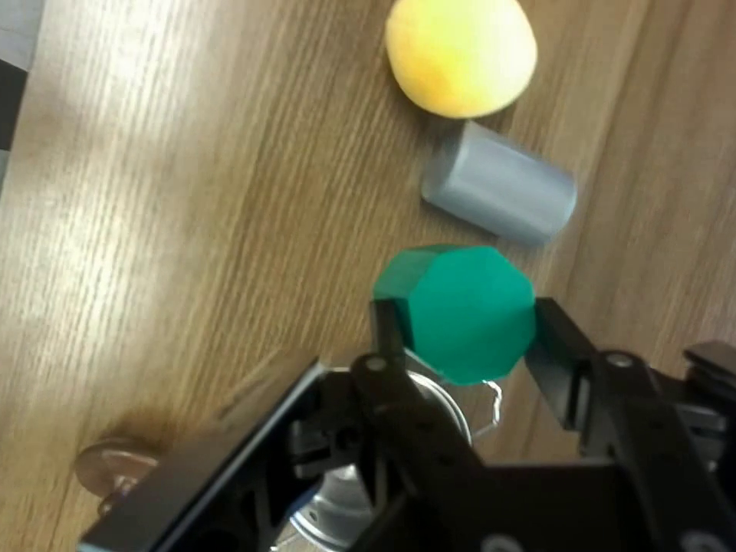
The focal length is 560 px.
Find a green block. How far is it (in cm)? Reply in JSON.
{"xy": [459, 292], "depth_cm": 16.2}
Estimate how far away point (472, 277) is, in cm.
16.4
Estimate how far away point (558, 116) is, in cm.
30.1
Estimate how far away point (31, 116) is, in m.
0.257
